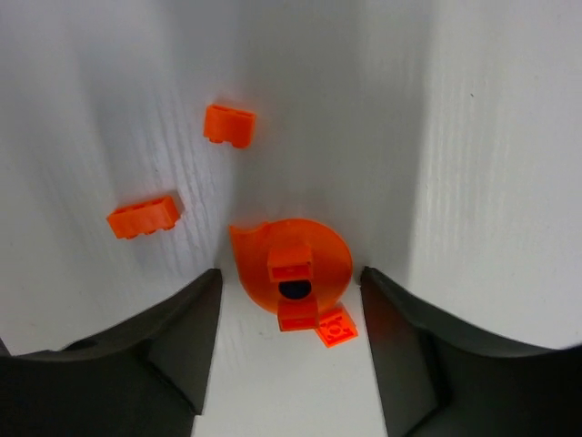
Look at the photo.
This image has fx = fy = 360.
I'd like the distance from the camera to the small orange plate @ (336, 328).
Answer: Around 160 mm.
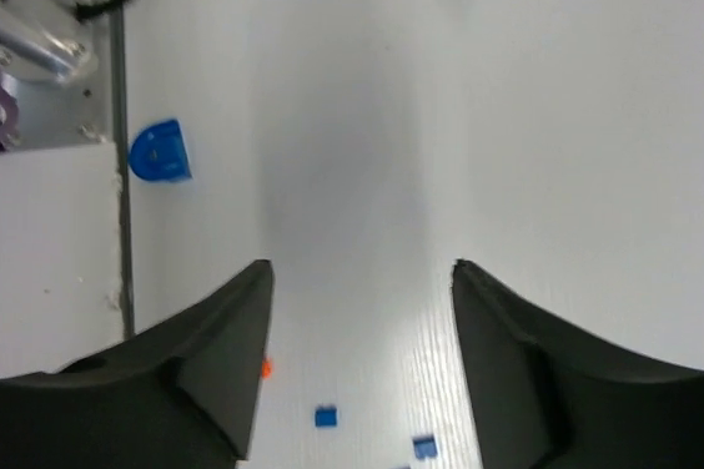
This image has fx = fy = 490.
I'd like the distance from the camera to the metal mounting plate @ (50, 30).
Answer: Around 347 mm.
